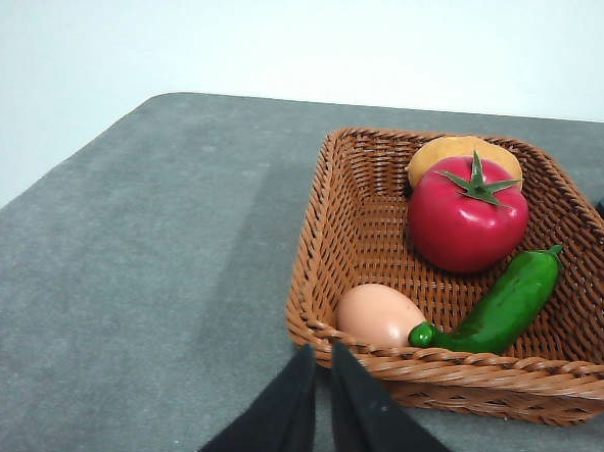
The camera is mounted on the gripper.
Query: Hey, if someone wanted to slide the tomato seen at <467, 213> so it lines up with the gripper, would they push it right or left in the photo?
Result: left
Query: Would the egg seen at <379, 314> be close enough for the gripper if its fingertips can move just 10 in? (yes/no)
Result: yes
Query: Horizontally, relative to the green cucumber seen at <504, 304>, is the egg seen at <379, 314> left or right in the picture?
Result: left
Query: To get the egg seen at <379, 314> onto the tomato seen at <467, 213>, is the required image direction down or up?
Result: up
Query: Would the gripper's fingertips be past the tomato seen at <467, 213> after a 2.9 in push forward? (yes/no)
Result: no
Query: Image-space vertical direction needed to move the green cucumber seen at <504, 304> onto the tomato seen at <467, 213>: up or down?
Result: up
